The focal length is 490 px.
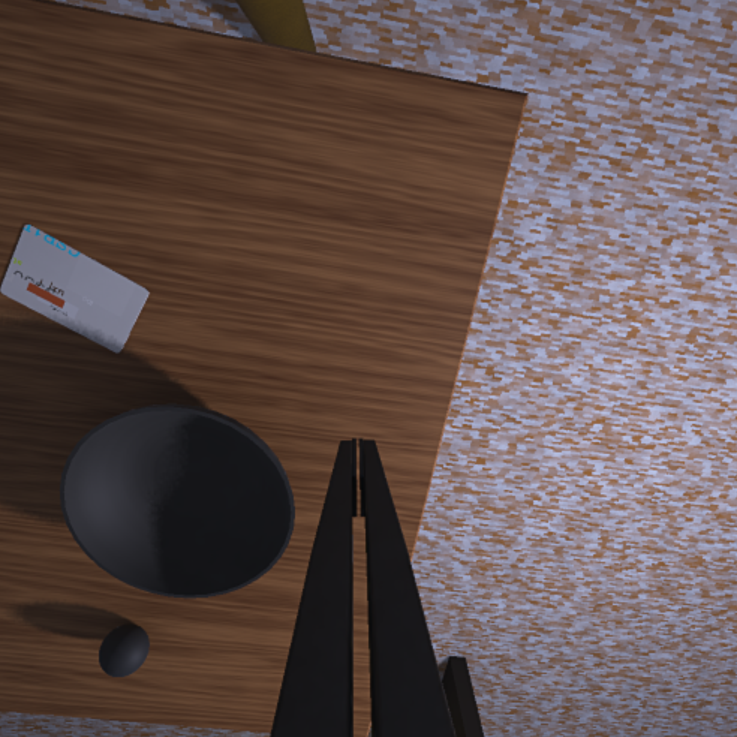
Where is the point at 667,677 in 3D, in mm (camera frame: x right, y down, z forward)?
(1083, 1120, 1820)

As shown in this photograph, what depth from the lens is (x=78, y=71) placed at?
0.282m

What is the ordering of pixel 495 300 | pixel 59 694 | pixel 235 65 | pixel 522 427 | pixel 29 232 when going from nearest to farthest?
pixel 235 65, pixel 29 232, pixel 59 694, pixel 495 300, pixel 522 427

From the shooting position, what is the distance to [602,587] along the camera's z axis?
1646mm

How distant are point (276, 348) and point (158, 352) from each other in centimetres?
8.5

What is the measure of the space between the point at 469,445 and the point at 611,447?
1.372ft

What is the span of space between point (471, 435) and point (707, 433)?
691 mm

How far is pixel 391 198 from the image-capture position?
0.316 m

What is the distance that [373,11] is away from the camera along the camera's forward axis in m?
1.014

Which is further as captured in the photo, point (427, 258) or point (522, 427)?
point (522, 427)

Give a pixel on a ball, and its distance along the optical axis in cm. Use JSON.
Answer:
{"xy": [123, 650], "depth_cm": 41.4}

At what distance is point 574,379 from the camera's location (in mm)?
1356

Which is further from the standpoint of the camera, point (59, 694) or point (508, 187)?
point (508, 187)

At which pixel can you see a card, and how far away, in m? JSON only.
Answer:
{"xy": [72, 289], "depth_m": 0.330}

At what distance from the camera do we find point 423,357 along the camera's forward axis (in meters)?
0.358

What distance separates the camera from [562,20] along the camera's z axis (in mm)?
1032

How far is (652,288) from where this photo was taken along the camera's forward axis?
1.265 meters

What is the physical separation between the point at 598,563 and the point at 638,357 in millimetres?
714

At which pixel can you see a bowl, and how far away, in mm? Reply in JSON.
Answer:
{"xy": [177, 501], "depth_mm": 393}

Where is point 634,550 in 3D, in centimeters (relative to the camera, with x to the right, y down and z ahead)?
(84.9, 58.1, 159.1)
